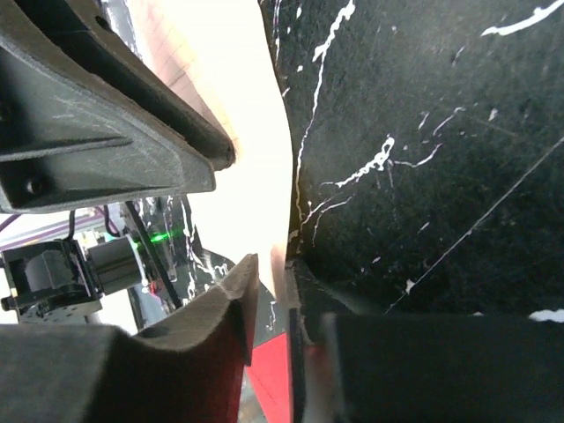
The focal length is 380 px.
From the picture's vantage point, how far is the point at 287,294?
0.329 feet

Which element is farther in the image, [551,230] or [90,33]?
[90,33]

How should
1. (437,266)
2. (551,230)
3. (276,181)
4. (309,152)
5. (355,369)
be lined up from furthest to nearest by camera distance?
(276,181), (309,152), (437,266), (551,230), (355,369)

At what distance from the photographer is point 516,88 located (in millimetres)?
65

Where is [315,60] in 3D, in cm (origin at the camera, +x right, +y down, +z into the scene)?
(0.9, -4.2, 10.7)

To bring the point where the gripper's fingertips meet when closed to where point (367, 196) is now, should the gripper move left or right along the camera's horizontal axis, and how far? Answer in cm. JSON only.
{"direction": "right", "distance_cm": 2.8}

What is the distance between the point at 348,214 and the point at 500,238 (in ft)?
0.152

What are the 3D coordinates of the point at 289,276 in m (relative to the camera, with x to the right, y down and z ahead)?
(0.002, 0.019, 0.115)

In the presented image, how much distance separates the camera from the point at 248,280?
113 millimetres

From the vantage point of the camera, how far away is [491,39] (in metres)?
0.066

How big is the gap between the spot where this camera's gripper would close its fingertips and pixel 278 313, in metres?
0.047

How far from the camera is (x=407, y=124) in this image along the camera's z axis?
0.285 feet

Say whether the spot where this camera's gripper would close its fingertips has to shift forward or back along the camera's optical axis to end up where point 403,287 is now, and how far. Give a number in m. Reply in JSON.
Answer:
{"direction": "back", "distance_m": 0.045}

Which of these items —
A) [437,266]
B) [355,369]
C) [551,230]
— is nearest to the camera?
[355,369]

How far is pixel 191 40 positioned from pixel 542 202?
156 millimetres

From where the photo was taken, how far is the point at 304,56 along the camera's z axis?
0.111m

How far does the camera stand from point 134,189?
15.1cm

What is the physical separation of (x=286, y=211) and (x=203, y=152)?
0.168 feet

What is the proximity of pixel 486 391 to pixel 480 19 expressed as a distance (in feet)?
0.209

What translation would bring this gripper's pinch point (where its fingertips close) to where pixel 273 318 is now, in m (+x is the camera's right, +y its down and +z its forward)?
(0.001, 0.035, 0.043)

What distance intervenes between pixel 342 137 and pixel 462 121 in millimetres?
37

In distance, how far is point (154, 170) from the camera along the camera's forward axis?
148mm

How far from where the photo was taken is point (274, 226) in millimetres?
156

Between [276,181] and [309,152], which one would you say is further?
[276,181]

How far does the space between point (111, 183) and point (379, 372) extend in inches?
5.65

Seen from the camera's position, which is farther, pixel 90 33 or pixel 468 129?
pixel 90 33

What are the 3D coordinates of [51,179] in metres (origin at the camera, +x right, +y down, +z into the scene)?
(-0.090, -0.013, 0.150)
